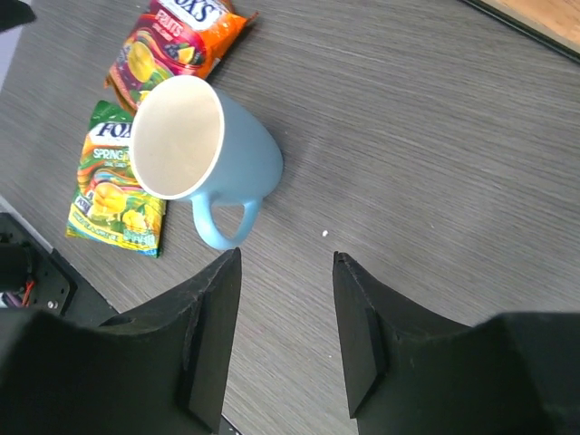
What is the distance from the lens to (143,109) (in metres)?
0.25

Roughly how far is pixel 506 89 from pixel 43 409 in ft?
0.93

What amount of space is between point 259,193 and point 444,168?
5.49 inches

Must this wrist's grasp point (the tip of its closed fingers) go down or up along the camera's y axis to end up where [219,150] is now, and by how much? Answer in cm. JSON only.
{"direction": "up", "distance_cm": 5.8}

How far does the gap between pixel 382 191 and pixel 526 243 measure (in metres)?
0.10

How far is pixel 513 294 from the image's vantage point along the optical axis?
8.88 inches

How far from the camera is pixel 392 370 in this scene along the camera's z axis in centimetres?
6.2

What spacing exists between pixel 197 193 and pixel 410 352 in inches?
7.50

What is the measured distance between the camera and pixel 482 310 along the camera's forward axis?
0.23 m

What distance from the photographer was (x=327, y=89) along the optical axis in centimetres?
29.7

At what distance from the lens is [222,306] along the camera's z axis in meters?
0.11

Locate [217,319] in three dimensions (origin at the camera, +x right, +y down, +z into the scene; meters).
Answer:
(-0.021, 0.030, 0.104)

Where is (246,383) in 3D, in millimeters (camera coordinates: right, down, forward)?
(-39, 145, 307)

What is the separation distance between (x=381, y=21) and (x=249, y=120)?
0.451 ft

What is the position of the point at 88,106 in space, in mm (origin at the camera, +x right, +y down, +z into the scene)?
(-256, -139, 442)

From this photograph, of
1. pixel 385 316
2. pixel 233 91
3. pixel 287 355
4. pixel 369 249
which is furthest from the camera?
pixel 233 91

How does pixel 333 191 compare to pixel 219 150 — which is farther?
pixel 333 191

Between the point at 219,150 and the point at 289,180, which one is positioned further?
the point at 289,180

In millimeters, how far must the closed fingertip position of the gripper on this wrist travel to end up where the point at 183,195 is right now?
103

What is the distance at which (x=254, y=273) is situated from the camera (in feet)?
1.03

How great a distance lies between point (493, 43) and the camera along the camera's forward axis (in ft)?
0.80

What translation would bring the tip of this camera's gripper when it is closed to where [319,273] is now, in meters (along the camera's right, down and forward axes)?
(0.025, 0.027, 0.137)

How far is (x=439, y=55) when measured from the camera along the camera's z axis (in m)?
0.26

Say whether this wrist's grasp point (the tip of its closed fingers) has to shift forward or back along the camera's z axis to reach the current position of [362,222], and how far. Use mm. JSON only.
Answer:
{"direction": "forward", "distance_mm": 125}

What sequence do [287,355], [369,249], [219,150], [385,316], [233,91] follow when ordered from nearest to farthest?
[385,316]
[219,150]
[369,249]
[287,355]
[233,91]

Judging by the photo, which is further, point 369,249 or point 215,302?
point 369,249

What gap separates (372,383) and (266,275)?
23.5cm
